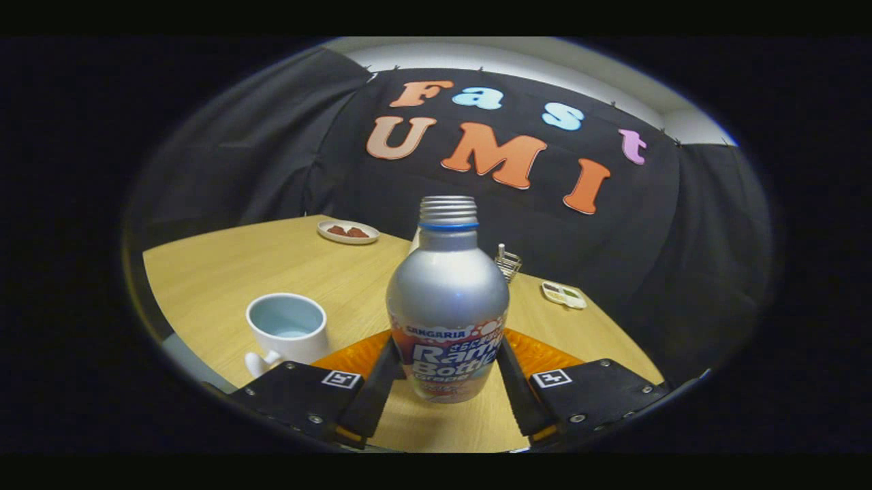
Query: Which is the far one, the white cup or the silver bottle?
Result: The white cup
Query: With the gripper opened to 10 centimeters, will the silver bottle fit between the fingers? (yes/no)
Result: Yes
Query: how far is the small white tray at column 563, row 295 from the silver bottle at column 447, row 292 in real life
(in centimeters)
Result: Approx. 72.0 centimeters
